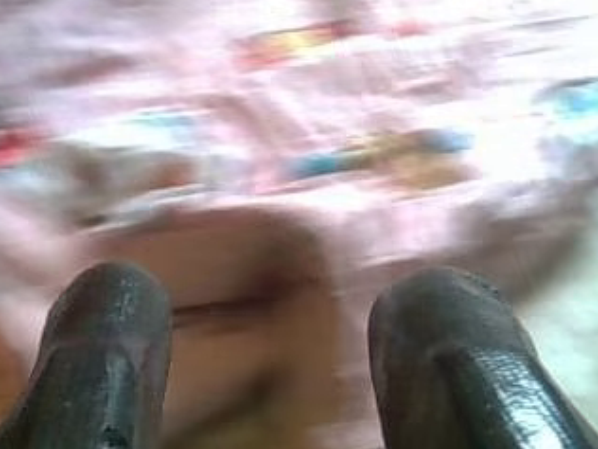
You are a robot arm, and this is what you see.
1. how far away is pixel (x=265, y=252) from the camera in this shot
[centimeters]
Approximately 41.7 cm.
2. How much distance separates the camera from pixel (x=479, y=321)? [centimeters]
Approximately 8.2 cm.
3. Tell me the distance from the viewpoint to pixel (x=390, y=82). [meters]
Approximately 0.636 m.
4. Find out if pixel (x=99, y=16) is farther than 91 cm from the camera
No.
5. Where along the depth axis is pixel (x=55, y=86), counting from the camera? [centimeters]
Approximately 61.5 cm.
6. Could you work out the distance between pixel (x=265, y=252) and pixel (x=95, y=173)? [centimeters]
Approximately 14.4 cm.
